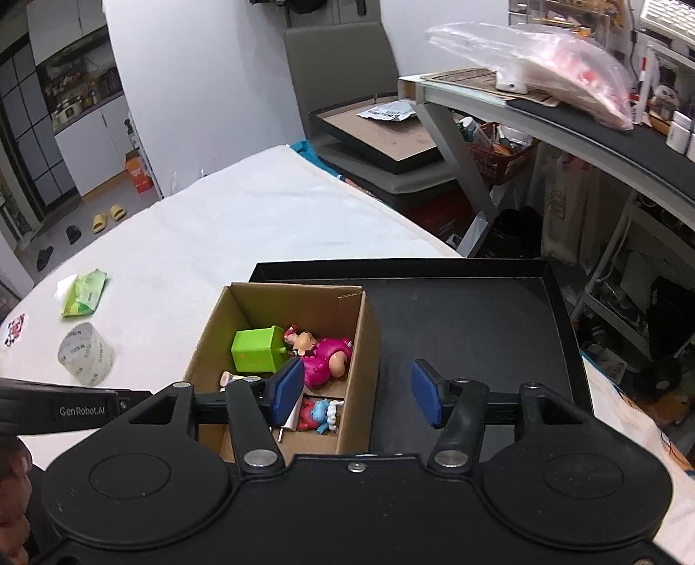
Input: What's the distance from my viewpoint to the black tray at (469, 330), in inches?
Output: 14 inches
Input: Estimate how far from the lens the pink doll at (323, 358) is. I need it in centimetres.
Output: 32 centimetres
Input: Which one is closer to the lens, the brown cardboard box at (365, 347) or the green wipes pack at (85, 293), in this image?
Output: the brown cardboard box
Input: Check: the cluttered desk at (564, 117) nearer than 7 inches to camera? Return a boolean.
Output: false
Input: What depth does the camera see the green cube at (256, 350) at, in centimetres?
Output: 31 centimetres
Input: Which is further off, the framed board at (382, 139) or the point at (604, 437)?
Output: the framed board at (382, 139)
